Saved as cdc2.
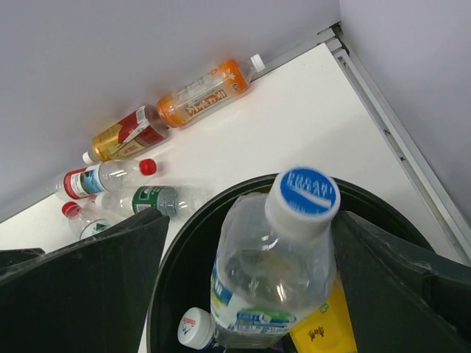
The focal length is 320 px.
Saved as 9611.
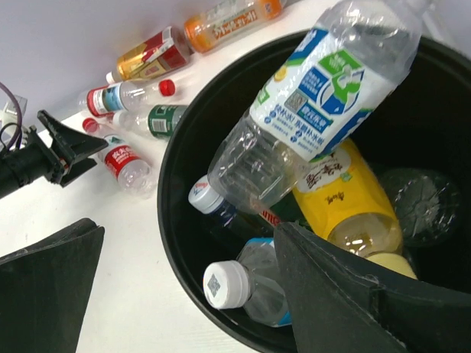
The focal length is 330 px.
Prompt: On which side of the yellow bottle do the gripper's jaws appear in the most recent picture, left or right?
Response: Left

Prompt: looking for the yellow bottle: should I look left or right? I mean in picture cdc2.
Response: Right

